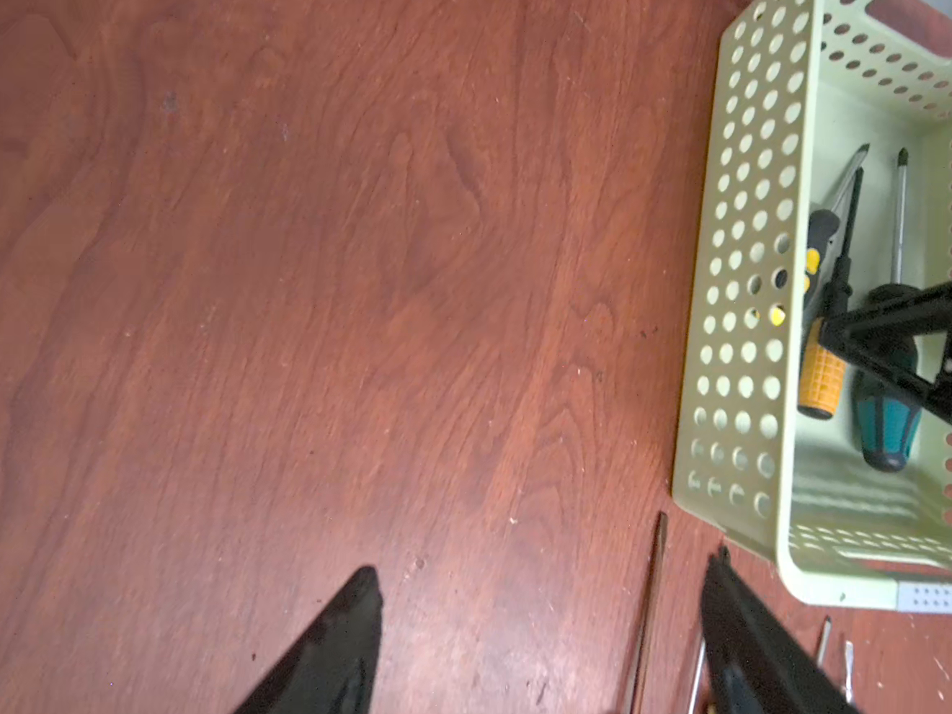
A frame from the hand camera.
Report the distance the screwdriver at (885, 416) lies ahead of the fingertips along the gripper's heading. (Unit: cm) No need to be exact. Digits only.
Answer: 16
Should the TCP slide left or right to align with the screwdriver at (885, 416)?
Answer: right
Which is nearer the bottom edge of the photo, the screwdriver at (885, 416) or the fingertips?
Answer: the fingertips
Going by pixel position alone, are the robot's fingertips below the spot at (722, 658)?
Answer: no
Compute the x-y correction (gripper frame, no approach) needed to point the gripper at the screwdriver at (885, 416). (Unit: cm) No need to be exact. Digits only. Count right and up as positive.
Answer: [20, -10]
